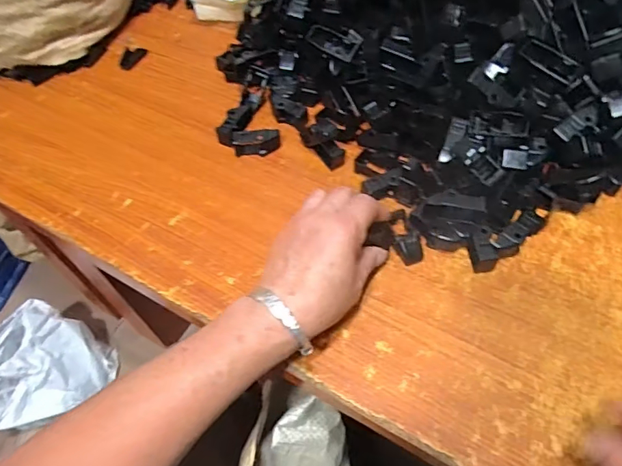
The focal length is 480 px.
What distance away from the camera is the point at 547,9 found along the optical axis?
44.3cm

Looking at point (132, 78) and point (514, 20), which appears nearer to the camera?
point (514, 20)

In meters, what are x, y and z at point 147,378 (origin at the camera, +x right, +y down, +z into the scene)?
(-0.104, 0.092, 0.303)

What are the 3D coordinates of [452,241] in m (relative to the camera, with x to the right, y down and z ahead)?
(0.124, 0.007, 0.418)

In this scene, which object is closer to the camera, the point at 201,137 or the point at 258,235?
the point at 258,235

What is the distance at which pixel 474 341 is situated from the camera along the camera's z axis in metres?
0.38

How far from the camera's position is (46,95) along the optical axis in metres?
0.59

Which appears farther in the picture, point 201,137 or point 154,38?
point 154,38

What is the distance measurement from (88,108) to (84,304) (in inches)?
27.16

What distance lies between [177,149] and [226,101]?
9.1 centimetres

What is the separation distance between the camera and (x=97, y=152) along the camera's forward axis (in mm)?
541

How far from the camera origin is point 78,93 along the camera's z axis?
1.955 ft

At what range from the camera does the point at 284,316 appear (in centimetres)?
33.1

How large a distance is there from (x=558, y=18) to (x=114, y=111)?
486mm

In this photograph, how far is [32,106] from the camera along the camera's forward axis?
0.58m

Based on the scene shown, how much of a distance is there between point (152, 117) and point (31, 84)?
6.81 inches

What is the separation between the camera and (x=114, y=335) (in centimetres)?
104.9

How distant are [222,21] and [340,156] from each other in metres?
0.31

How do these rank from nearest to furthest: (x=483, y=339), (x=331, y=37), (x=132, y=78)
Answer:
1. (x=483, y=339)
2. (x=331, y=37)
3. (x=132, y=78)

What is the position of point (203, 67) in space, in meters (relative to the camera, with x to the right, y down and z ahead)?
(-0.135, -0.207, 0.600)

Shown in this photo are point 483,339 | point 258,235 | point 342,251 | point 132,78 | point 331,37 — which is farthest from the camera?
point 132,78

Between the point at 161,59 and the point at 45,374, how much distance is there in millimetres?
659

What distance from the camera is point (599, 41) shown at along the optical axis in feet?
1.38
